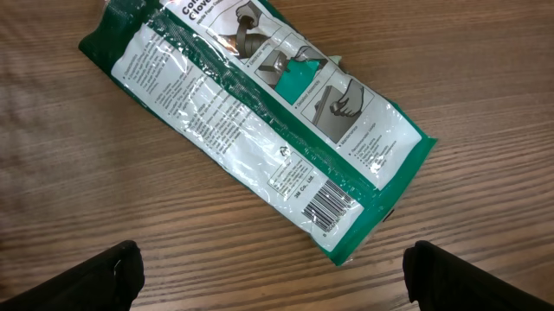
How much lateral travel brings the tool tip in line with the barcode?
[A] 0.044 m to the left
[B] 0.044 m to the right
[B]
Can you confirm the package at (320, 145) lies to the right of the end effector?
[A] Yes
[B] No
[A]
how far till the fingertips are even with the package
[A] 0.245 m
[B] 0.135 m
[B]
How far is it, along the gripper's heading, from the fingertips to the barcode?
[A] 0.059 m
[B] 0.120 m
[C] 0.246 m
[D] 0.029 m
[B]
